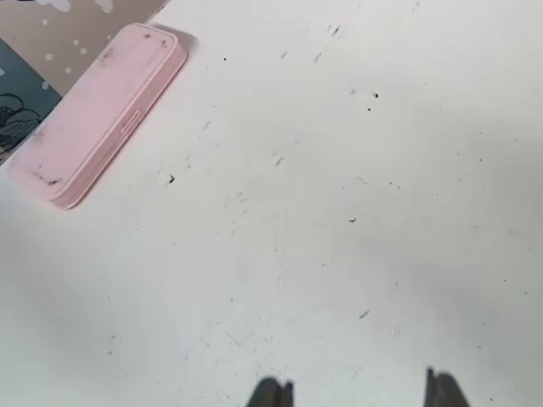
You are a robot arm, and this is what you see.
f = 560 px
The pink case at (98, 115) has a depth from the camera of twenty-four inches.
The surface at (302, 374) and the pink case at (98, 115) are thirteen inches apart.
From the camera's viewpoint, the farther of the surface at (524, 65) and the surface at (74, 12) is the surface at (74, 12).
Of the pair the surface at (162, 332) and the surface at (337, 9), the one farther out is the surface at (337, 9).
